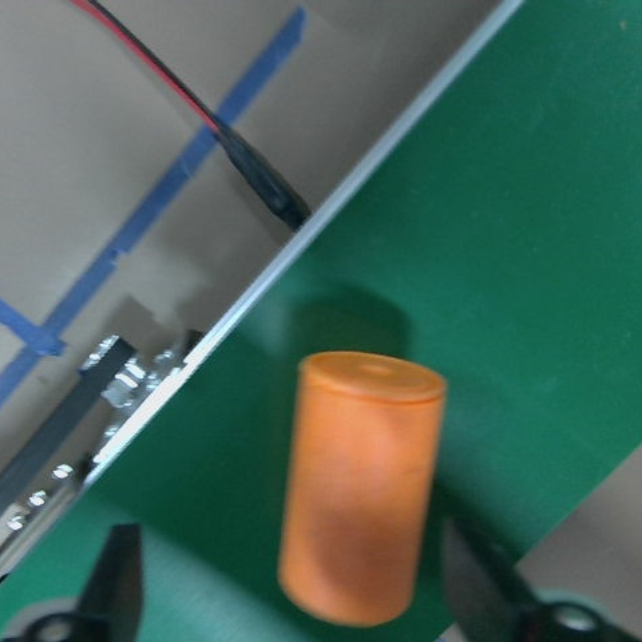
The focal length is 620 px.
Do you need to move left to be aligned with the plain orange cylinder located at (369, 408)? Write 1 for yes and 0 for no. 0
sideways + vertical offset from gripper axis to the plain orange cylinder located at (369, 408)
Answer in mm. right by 26 and up by 29
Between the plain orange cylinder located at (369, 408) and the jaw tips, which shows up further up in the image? the plain orange cylinder located at (369, 408)
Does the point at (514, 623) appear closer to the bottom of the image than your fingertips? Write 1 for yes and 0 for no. 1
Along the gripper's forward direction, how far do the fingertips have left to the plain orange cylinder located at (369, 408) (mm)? 30
